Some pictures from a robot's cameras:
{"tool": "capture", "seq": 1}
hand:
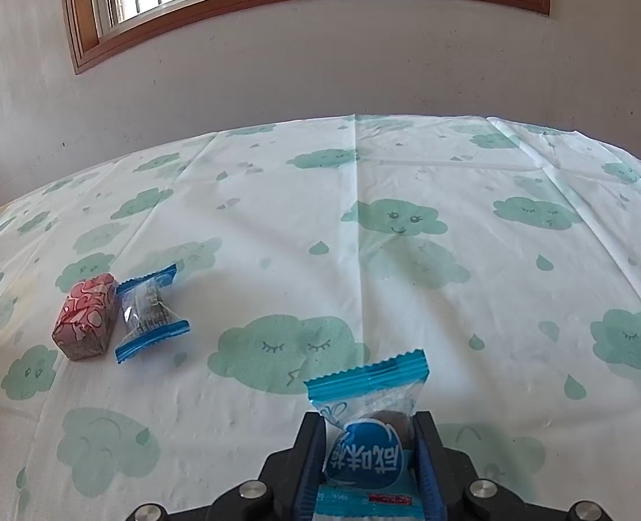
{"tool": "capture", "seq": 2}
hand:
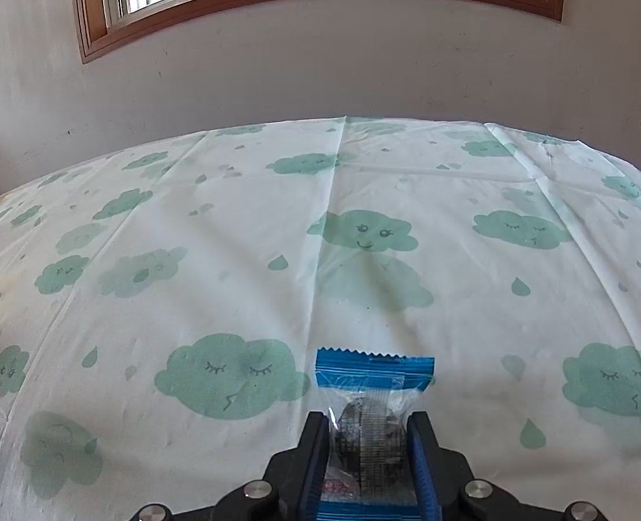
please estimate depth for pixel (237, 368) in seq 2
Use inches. I'd say 5.8 inches.
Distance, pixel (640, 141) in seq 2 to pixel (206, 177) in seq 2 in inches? Around 52.5 inches, point to point.
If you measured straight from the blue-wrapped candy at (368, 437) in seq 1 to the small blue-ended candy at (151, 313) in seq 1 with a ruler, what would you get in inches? About 4.9 inches.
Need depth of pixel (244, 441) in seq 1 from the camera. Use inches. About 4.8 inches from the camera.
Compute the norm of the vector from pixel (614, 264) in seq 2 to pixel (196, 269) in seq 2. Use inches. approx 10.7 inches
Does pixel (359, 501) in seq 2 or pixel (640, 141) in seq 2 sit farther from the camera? Pixel (640, 141) in seq 2 is more distant.
